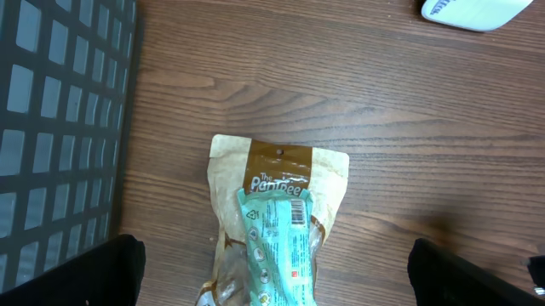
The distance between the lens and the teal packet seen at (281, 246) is 0.264 m.
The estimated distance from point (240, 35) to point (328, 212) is 0.225 m.
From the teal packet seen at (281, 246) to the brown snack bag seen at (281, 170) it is 0.077 m.
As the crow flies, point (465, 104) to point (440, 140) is 0.051 m.
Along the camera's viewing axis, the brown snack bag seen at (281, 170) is 0.292 m out.
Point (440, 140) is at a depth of 0.312 m.
